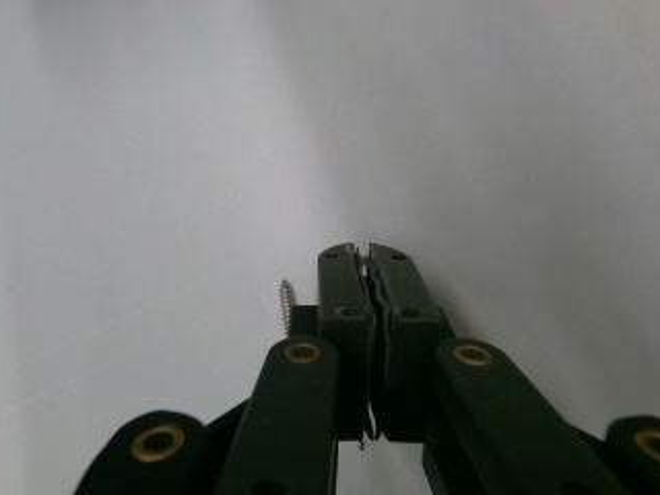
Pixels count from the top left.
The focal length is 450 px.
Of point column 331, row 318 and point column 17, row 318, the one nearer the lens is point column 331, row 318.
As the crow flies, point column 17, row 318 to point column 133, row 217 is 4.4 centimetres.
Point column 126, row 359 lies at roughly 11.9 centimetres from the camera.
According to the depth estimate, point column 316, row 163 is 13.4 centimetres from the camera.
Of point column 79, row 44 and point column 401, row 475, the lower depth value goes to point column 401, row 475.
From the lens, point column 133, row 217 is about 13.4 centimetres away.
